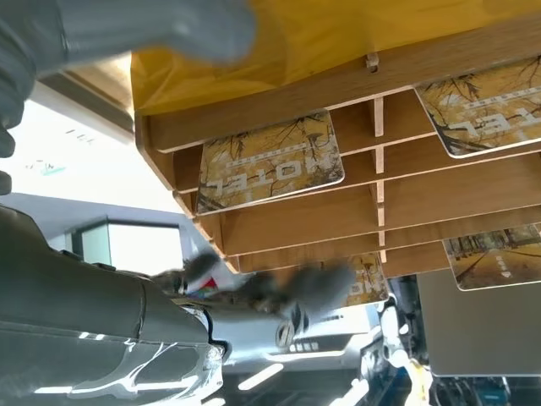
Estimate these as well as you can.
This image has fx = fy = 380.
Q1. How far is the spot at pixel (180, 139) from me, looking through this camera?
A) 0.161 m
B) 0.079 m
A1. A)

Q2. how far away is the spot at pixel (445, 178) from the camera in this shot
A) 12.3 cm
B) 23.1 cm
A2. B)

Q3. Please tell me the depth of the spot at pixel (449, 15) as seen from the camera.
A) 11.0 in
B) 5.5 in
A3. B)

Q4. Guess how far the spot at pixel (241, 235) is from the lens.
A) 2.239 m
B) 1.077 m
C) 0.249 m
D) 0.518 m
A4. C)

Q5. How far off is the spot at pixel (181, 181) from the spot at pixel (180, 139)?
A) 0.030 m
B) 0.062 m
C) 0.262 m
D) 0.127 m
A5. A)

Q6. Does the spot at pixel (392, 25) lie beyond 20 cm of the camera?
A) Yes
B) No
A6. B)

